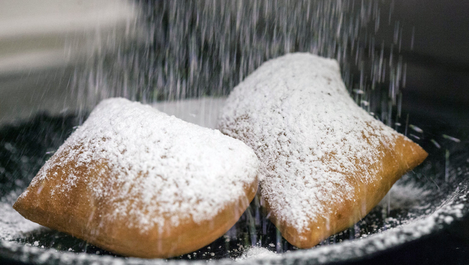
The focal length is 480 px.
What is the depth value of the spot at pixel [205, 153]?
A: 12 in
B: 2 in
C: 7 in
D: 4 in
C: 7 in
Which is closer to the camera if you compare the spot at pixel [244, 113] and the spot at pixel [214, 225]?
A: the spot at pixel [244, 113]
B: the spot at pixel [214, 225]
B: the spot at pixel [214, 225]
Estimate the distance from the camera to the square fried pastry at [142, 182].
A: 15 in
B: 5 in
C: 10 in
D: 7 in
D: 7 in
distance the spot at pixel [205, 153] and the square fried pastry at [142, 182]
No need to be exact.
1 in.
Say the depth of the spot at pixel [148, 219].
A: 50 in
B: 13 in
C: 7 in
D: 25 in
C: 7 in
Next, the distance between the spot at pixel [244, 113] and the spot at pixel [148, 219].
A: 3 in
B: 2 in
A: 3 in
